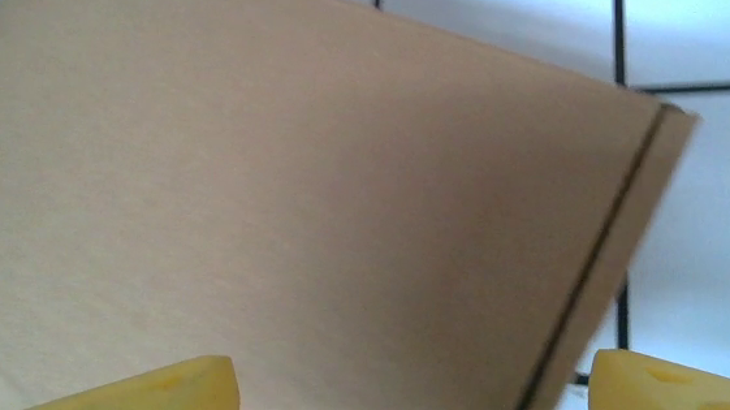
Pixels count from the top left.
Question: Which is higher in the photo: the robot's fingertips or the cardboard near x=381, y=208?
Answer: the cardboard near x=381, y=208

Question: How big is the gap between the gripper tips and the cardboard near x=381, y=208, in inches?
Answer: 2.6

